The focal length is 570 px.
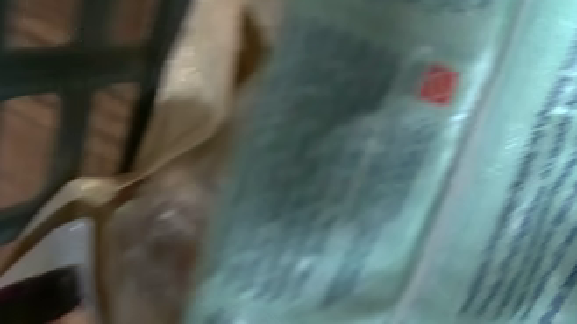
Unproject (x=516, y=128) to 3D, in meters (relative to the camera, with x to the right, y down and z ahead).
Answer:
(0.032, -0.005, 0.076)

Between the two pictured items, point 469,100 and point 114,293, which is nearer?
point 469,100

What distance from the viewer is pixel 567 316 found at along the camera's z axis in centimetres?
8.3

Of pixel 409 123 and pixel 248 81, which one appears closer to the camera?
pixel 409 123

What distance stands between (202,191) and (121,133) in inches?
1.20

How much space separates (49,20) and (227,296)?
6.6cm

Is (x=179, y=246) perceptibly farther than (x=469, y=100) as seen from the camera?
Yes

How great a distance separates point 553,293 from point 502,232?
1.4 centimetres

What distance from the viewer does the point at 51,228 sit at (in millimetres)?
138

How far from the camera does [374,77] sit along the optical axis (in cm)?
7.7

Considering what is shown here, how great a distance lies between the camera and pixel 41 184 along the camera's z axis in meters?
0.13

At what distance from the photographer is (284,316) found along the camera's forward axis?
87 mm

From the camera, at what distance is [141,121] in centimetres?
15.0

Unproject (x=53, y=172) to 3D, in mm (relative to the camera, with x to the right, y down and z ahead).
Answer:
(-51, 2, 134)

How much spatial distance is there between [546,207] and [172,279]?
82 mm

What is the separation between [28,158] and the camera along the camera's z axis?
126 millimetres

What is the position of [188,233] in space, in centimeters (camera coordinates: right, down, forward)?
(-2.1, 1.6, 12.7)

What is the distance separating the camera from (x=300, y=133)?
0.265 ft

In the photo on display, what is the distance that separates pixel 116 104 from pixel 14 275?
44 millimetres

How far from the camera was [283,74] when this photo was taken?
0.262ft
